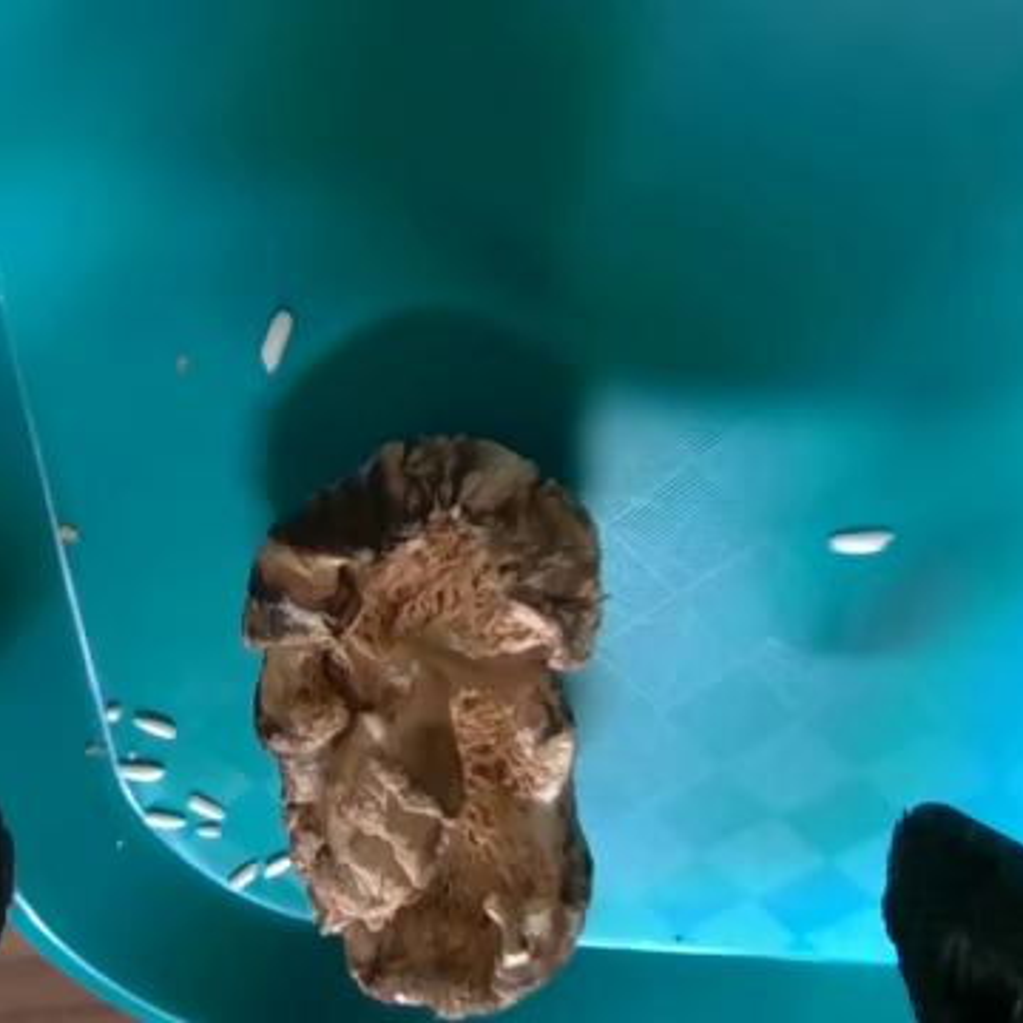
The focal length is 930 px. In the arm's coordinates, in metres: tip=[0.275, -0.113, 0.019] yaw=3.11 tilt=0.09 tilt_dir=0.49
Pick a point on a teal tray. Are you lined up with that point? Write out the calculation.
Teal tray: at (836, 265)
Going straight down, the gripper lands at: (445, 824)
Gap right in the image ≈ 0.035 m
Gap up in the image ≈ 0.054 m
Image right, in the arm's axes = (cos(yaw), sin(yaw)) = (cos(3.11), sin(3.11)) = (-1.000, 0.032)
Image up, in the arm's axes = (-sin(yaw), cos(yaw)) = (-0.032, -1.000)
Move = gap right × image right + gap up × image up = 0.035 × (-1.000, 0.032) + 0.054 × (-0.032, -1.000) = (-0.037, -0.053) m
New position = tip + move = (0.275, -0.113) + (-0.037, -0.053) = (0.238, -0.166) m
Distance to move = √((-0.037)² + (-0.053)²) = 0.065 m
Lined up (within 0.02 m)? 0.065 ≥ 0.02, so no
